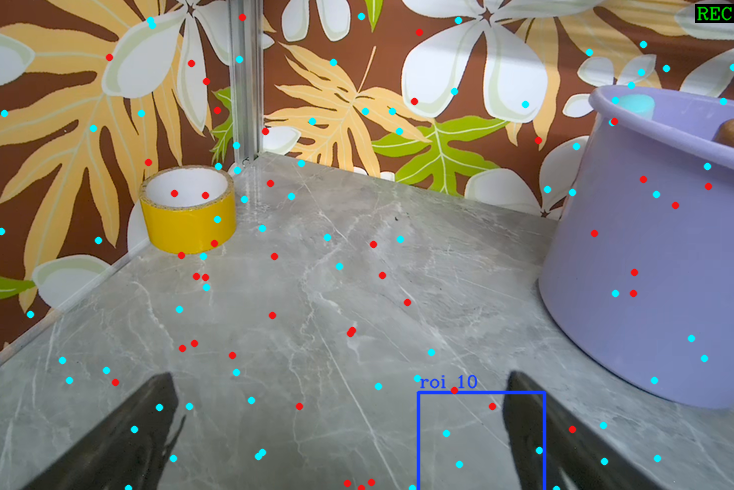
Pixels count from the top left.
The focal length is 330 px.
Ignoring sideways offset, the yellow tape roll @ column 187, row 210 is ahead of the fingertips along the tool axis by 21 centimeters.
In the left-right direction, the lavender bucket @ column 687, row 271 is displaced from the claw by 22 centimeters right.
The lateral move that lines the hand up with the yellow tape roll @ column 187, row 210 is 14 centimeters left.
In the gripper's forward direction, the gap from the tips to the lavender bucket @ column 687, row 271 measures 10 centimeters.
